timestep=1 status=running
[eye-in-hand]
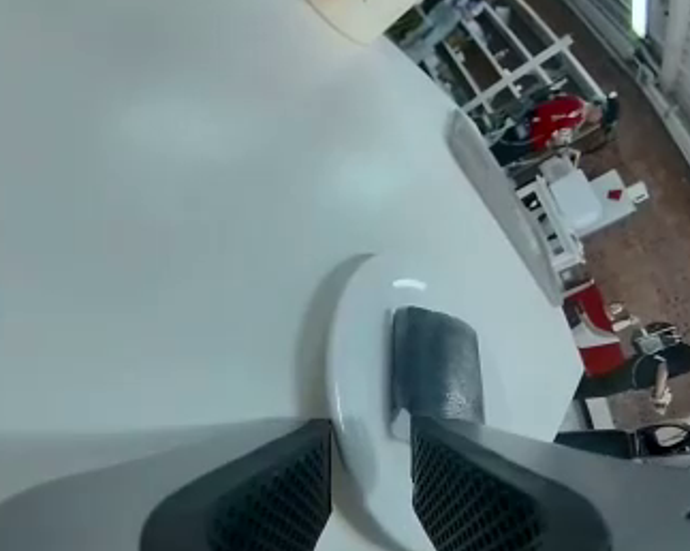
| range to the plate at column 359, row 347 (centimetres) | 13.6 |
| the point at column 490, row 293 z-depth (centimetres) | 30.1 |
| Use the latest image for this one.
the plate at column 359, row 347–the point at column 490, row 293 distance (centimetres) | 21.5 |
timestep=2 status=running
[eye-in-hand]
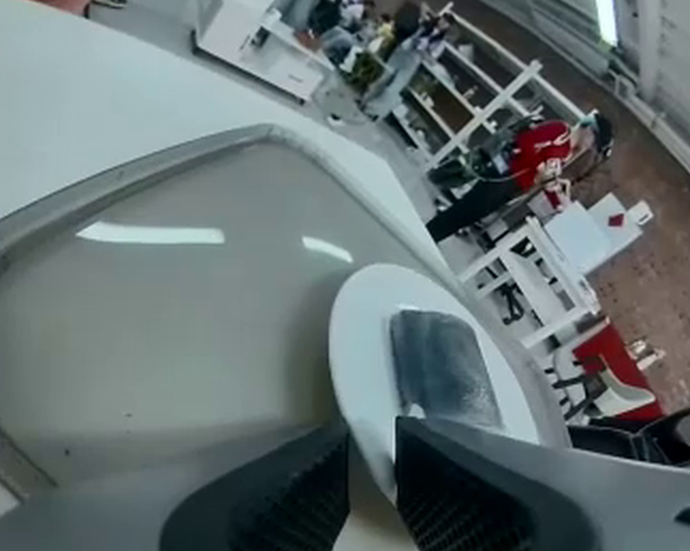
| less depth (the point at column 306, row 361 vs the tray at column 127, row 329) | tray at column 127, row 329 |
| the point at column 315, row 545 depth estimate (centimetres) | 8.3 |
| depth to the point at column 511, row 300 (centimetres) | 245.1 |
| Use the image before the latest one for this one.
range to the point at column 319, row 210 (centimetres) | 16.8 |
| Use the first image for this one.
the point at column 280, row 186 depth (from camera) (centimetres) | 15.5 |
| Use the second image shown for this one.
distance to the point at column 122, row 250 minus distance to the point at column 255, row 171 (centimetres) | -6.6 |
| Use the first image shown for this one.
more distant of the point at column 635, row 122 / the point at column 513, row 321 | point at column 635, row 122 |
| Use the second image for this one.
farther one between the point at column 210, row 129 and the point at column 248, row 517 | point at column 210, row 129 |
